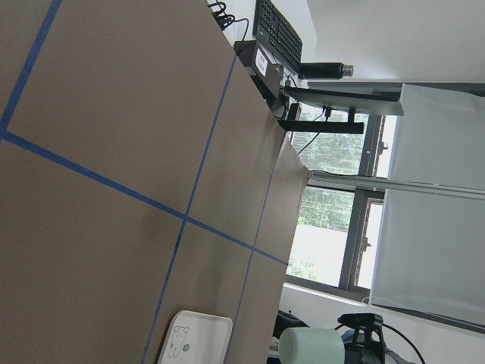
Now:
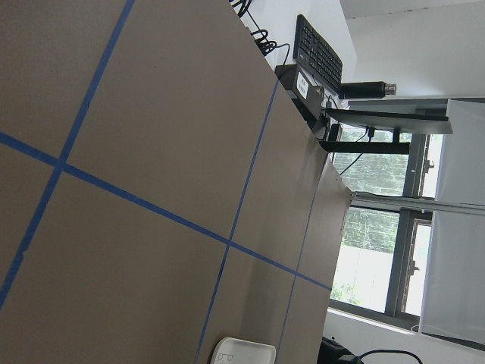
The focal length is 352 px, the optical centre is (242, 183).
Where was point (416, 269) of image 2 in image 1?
[368, 245]
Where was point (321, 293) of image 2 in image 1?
[278, 268]
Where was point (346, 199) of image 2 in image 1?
[303, 178]
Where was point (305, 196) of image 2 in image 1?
[262, 173]
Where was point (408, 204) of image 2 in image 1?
[363, 183]
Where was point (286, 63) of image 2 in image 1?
[245, 39]
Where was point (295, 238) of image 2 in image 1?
[253, 214]
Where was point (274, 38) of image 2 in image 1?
[233, 12]
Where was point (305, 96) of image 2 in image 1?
[263, 74]
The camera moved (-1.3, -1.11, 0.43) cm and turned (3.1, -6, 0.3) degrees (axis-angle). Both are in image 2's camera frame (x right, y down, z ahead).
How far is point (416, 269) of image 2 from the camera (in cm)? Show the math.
Match in image 1: (368, 245)
Lens distortion: small
Corrected for the turn = (368, 245) rotated by (-3.1, 6, -0.3) degrees = (414, 267)
Parallax in x = 414 - 416 = -2 px, too small to triangulate
Estimated depth ≈ 252.3 cm
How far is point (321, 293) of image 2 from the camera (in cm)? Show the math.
Match in image 1: (278, 268)
Lens distortion: small
Corrected for the turn = (278, 268) rotated by (-3.1, 6, -0.3) degrees = (317, 290)
Parallax in x = 317 - 321 = -4 px, too small to triangulate
Estimated depth ≈ 126.0 cm
